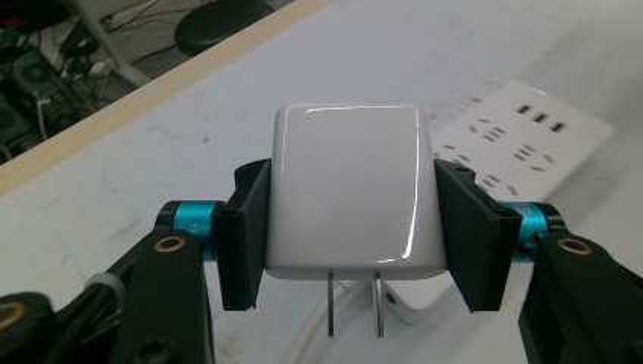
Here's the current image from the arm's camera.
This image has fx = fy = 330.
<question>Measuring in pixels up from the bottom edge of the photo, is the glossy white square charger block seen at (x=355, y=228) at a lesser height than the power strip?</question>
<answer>yes</answer>
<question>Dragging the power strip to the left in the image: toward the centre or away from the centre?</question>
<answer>toward the centre</answer>
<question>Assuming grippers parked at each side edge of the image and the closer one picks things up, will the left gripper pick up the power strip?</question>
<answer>no</answer>
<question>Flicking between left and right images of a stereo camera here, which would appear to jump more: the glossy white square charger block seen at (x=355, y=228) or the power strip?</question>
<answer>the glossy white square charger block</answer>
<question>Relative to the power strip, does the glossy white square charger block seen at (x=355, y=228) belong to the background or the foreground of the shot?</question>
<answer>the foreground</answer>
